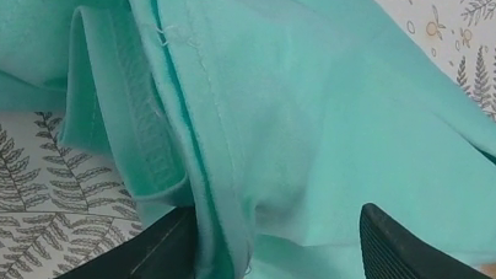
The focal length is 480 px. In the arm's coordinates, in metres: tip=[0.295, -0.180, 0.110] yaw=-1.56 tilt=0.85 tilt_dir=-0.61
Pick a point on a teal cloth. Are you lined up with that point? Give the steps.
Teal cloth: at (232, 98)
Spot straight below the gripper: (248, 197)
Offset right in the image ≈ -0.008 m
Offset up in the image ≈ 0.034 m
Image right, in the arm's axes = (cos(yaw), sin(yaw)) = (cos(-1.56), sin(-1.56)) = (0.011, -1.000)
Image up, in the arm's axes = (-sin(yaw), cos(yaw)) = (1.000, 0.011)
Move = offset right × image right + offset up × image up = -0.008 × (0.011, -1.000) + 0.034 × (1.000, 0.011) = (0.034, 0.008) m
Target = tip + move = (0.295, -0.180) + (0.034, 0.008) = (0.329, -0.172) m
Length of the move = √(0.034² + 0.008²) = 0.035 m
Lined up (within 0.02 m)? 0.035 ≥ 0.02, so no
